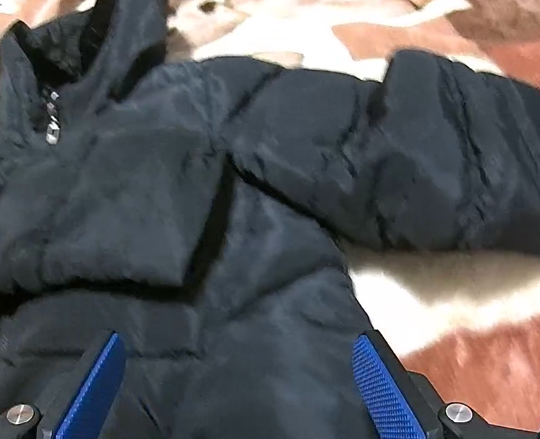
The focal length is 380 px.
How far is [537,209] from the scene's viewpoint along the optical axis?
7.11 inches

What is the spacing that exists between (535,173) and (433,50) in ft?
0.721

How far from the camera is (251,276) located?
0.683 feet

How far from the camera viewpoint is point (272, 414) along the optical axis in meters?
0.146

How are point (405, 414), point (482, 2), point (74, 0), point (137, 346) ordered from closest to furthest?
point (405, 414), point (137, 346), point (482, 2), point (74, 0)

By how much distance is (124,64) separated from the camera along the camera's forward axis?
326 mm

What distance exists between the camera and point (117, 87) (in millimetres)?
323

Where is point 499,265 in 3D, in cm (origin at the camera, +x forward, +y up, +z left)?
(20.8, -2.7, -14.6)

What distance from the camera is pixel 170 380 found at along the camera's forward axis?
170 millimetres

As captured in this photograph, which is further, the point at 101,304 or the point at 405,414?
the point at 101,304

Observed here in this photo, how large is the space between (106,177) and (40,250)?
6.8 cm

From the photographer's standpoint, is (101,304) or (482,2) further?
(482,2)

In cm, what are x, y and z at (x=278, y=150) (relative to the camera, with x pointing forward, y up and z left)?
(25.2, 4.6, -0.6)

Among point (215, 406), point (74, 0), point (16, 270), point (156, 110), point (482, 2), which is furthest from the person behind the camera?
point (74, 0)

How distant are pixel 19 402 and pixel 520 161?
1.042 feet

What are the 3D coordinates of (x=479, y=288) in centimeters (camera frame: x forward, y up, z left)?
(20.7, -4.0, -13.0)

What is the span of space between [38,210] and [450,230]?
0.882 feet

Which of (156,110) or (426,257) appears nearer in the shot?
(426,257)

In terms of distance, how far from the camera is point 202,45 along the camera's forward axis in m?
0.453

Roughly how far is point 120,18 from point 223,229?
0.903ft

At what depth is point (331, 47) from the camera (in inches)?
15.33

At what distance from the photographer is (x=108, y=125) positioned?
0.305 metres

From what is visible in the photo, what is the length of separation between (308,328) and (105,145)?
0.200 meters
